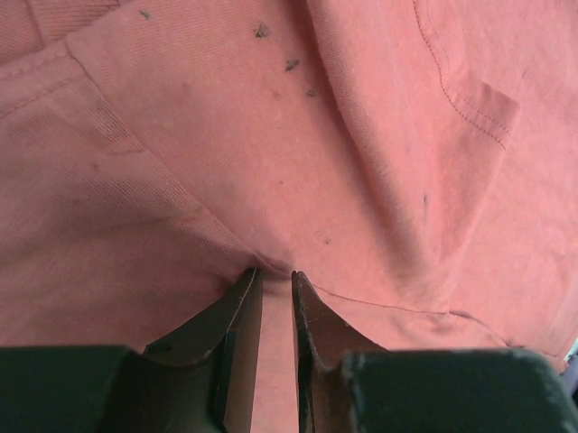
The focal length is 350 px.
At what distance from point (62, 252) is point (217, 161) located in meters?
0.059

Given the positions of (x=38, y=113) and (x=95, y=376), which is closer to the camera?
(x=95, y=376)

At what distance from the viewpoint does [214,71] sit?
11.7cm

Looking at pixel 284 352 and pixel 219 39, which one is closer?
pixel 219 39

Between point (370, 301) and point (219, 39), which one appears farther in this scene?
point (370, 301)

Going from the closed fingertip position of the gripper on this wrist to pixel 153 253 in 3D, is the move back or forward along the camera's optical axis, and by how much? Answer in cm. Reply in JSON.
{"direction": "back", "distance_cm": 1.9}

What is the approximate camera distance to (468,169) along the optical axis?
19.4 cm

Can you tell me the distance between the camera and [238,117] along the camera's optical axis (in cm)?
12.6

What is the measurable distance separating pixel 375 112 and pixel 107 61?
0.098 m

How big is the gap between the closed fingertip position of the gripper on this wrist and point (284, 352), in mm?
50

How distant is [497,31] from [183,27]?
16.0 cm

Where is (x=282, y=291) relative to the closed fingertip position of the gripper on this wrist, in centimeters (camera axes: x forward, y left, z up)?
(1.3, -0.2, -0.9)

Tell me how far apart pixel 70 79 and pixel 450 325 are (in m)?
0.242

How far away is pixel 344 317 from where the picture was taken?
18.4cm

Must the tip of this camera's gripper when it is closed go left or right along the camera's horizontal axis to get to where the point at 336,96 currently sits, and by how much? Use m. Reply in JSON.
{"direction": "right", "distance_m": 0.024}

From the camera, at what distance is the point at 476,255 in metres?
0.233

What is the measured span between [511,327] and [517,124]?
0.551ft

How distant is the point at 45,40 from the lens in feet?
0.307

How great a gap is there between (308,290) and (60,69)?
97 millimetres

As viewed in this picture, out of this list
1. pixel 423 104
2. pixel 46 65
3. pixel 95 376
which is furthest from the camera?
pixel 423 104

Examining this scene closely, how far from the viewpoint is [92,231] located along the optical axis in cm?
11.6

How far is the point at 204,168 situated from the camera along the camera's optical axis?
0.125 metres

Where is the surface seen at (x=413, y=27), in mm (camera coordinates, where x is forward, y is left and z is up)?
(149, -51, 82)

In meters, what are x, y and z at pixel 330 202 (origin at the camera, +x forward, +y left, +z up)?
(0.159, -0.016, 0.008)

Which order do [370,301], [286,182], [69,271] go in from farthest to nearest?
[370,301] > [286,182] > [69,271]

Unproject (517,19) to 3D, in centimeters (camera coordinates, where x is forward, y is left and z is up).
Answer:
(18.1, -11.6, 10.4)

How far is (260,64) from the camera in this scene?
0.125 meters
